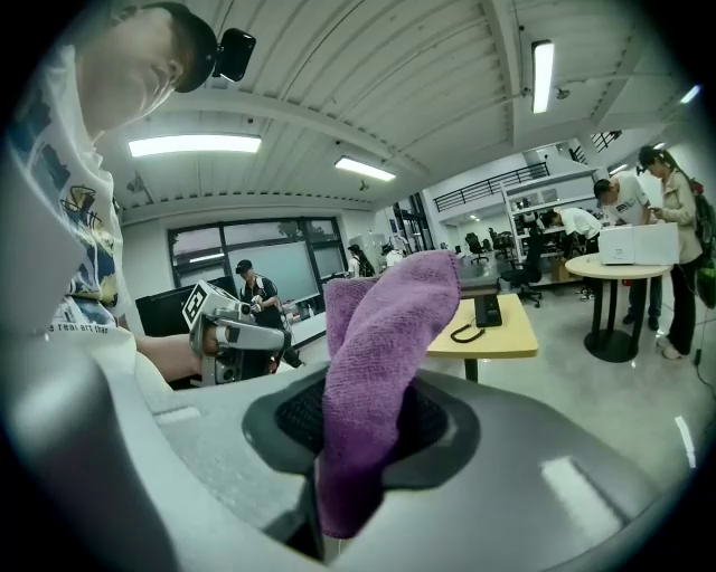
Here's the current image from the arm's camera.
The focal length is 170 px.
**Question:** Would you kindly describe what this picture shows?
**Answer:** A wide-angle view of a bright indoor workspace shows a gripper holding a purple cloth, with a person in a cap close by on the left and other people and tables in the background.

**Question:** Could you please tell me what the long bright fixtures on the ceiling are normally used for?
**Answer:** They are normally used to light up the room.

**Question:** Estimate, in the real 3D scene, the distance from point 297,192 to the spot at pixel 489,311. In meters, please.
**Answer:** 3.42 meters.

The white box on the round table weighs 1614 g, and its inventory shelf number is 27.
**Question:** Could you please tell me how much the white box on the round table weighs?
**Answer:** 1614 g

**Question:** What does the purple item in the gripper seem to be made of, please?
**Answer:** Soft, fuzzy fabric

